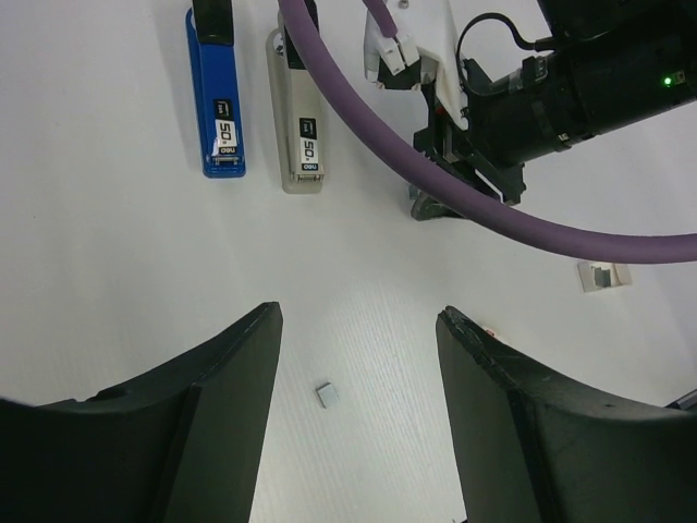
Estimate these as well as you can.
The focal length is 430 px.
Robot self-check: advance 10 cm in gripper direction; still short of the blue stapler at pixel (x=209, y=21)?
yes

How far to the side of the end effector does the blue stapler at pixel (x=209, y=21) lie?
My estimate is 4.2 in left.

